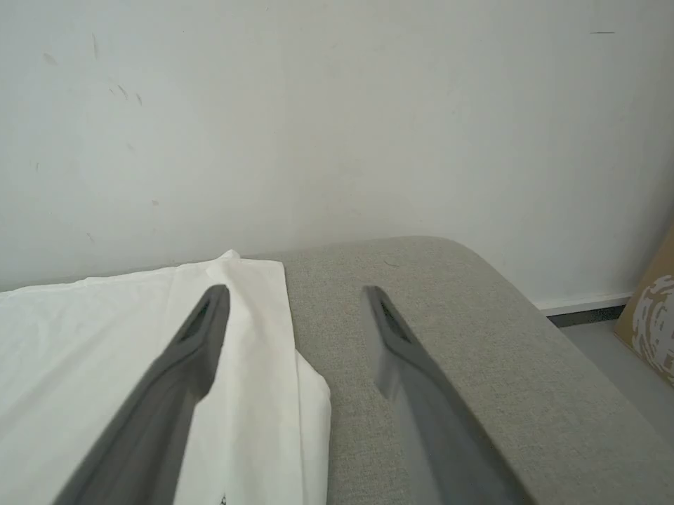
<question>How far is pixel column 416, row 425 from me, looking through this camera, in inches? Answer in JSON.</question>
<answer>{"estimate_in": 2.7}</answer>
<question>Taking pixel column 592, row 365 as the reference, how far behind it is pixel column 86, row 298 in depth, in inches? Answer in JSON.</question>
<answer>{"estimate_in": 2.2}</answer>
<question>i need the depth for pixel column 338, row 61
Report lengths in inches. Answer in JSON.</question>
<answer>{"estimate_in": 18.0}</answer>
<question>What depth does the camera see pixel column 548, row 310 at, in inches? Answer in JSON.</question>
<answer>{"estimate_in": 31.6}</answer>
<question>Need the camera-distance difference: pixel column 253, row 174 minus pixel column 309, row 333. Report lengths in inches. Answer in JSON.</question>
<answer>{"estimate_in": 8.0}</answer>
